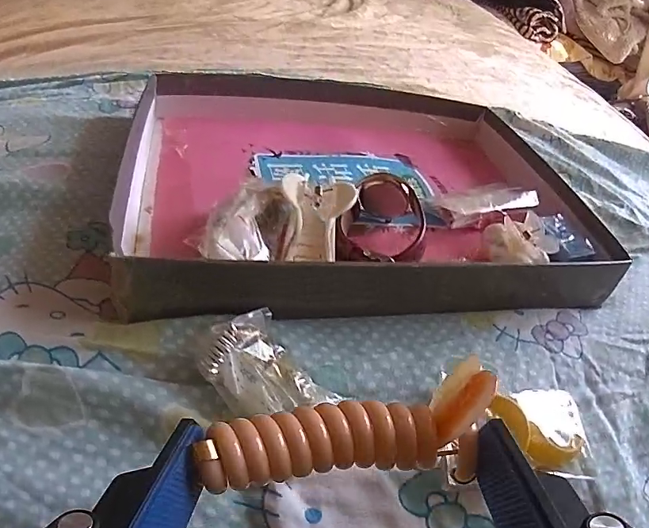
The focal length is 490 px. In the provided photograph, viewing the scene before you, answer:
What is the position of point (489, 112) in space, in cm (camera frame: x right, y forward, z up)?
(15.4, 42.9, 14.6)

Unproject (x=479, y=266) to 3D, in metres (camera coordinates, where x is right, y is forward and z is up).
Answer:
(0.076, 0.234, -0.001)

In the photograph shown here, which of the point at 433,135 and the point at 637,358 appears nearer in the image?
the point at 637,358

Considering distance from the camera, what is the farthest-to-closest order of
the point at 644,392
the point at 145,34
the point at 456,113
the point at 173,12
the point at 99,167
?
the point at 173,12 → the point at 145,34 → the point at 456,113 → the point at 99,167 → the point at 644,392

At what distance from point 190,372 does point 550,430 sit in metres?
0.164

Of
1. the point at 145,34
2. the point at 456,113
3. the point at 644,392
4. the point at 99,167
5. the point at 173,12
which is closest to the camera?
the point at 644,392

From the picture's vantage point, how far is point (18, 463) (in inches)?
5.80

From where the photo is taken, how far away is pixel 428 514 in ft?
0.570

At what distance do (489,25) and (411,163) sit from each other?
97.1 centimetres

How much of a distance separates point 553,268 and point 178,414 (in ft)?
0.674

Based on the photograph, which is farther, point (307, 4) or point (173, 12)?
point (307, 4)

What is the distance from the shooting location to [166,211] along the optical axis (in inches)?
10.99

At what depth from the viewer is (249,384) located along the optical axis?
18.2cm

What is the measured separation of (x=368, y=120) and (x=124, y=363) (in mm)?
306

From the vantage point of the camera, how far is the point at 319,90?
0.394m

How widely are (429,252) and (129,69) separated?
36.2 cm

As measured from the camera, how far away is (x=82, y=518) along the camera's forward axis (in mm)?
67

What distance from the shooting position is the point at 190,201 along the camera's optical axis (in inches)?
11.39

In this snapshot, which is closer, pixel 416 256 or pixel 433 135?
pixel 416 256

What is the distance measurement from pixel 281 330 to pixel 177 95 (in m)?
0.242

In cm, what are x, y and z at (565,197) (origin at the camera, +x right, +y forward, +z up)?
(18.3, 33.9, 5.4)

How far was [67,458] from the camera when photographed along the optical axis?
0.511 ft

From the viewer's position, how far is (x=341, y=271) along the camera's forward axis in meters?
0.215
